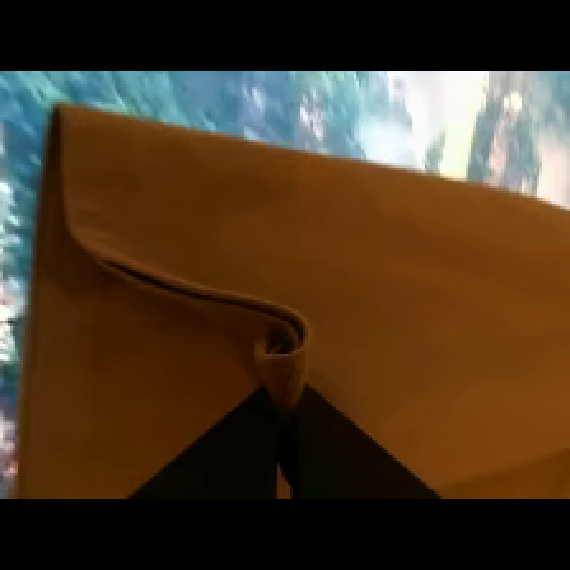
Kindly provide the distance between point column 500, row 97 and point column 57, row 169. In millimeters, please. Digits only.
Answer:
235
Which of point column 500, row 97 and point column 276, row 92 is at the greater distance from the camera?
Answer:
point column 500, row 97
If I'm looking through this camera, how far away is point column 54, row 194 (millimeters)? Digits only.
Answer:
208
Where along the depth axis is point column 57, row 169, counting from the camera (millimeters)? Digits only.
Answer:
208
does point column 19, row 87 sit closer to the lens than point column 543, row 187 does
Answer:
Yes.
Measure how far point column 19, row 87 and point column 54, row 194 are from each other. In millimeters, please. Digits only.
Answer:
38
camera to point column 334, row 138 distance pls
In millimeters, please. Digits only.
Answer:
273
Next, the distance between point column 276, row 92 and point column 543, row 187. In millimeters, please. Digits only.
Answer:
178
